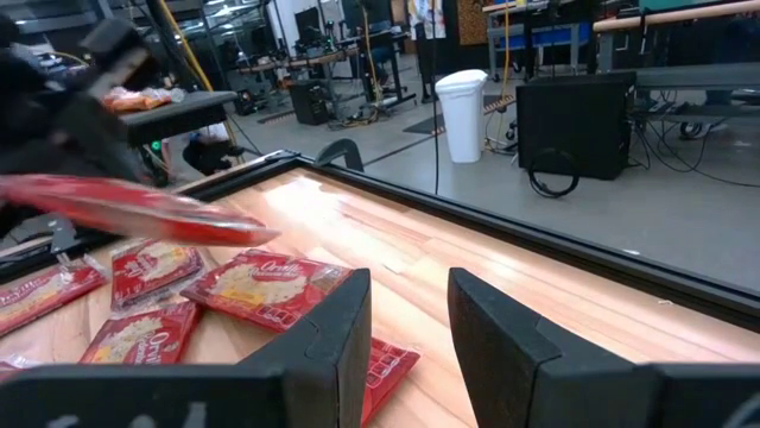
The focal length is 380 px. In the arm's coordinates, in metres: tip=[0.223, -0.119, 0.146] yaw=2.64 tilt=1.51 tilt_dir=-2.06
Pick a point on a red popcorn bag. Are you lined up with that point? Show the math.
Red popcorn bag: at (138, 339)
Spot straight below the gripper: below the image
Error right in the image ≈ -0.276 m
Error up in the image ≈ 0.194 m
Image right, in the arm's axes = (cos(yaw), sin(yaw)) = (cos(2.64), sin(2.64)) = (-0.877, 0.481)
Image up, in the arm's axes = (-sin(yaw), cos(yaw)) = (-0.481, -0.877)
Move = error right × image right + error up × image up = -0.276 × (-0.877, 0.481) + 0.194 × (-0.481, -0.877) = (0.149, -0.303) m
Goal = tip + move = (0.223, -0.119) + (0.149, -0.303) = (0.372, -0.422) m
Distance to move = √(0.149² + (-0.303)²) = 0.338 m
Lined up (within 0.02 m)? 0.338 ≥ 0.02, so no
